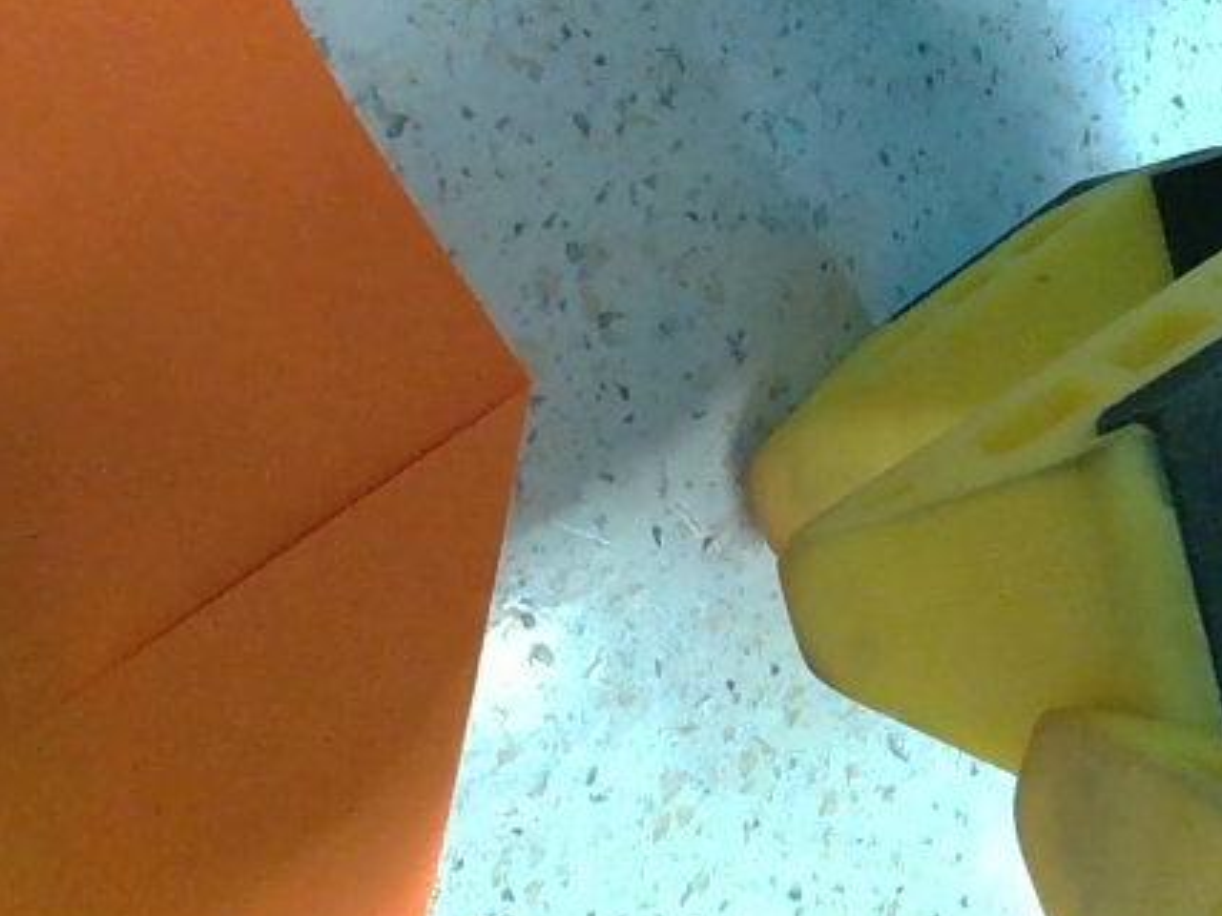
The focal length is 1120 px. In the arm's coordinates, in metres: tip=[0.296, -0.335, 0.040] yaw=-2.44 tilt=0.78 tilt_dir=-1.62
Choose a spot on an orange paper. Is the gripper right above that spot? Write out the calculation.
Orange paper: pixel (12, 364)
Where the gripper would land: (325, 702)
Error right in the image ≈ -0.032 m
Error up in the image ≈ 0.034 m
Image right, in the arm's axes = (cos(yaw), sin(yaw)) = (cos(-2.44), sin(-2.44)) = (-0.764, -0.645)
Image up, in the arm's axes = (-sin(yaw), cos(yaw)) = (0.645, -0.764)
Move = error right * image right + error up * image up = -0.032 * (-0.764, -0.645) + 0.034 * (0.645, -0.764) = (0.046, -0.005) m
Goal = tip + move = (0.296, -0.335) + (0.046, -0.005) = (0.342, -0.340) m
Distance to move = sqrt(0.046^2 + (-0.005)^2) = 0.046 m
Lined up (within 0.02 m)? 0.046 >= 0.02, so no
